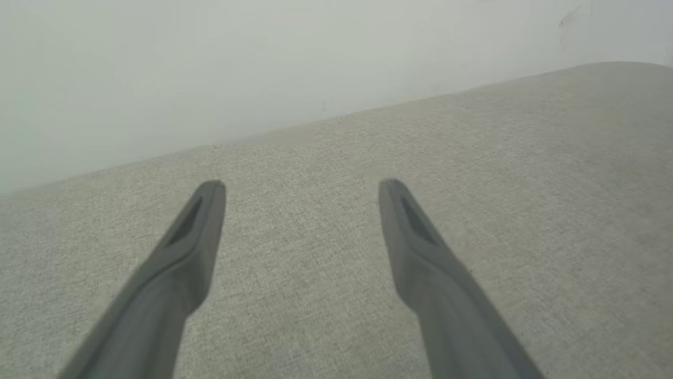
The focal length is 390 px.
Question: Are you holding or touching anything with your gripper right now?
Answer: No, my gripper is open with nothing between its fingers.

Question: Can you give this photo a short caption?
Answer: Open gripper facing a fabric surface

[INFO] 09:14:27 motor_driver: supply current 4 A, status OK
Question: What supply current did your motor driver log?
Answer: The motor driver logged a supply current of 4 A.

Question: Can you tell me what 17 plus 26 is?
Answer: 43

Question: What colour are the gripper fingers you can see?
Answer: Dark grey

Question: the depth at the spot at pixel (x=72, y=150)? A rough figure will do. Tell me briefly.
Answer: About 44 cm from the camera.

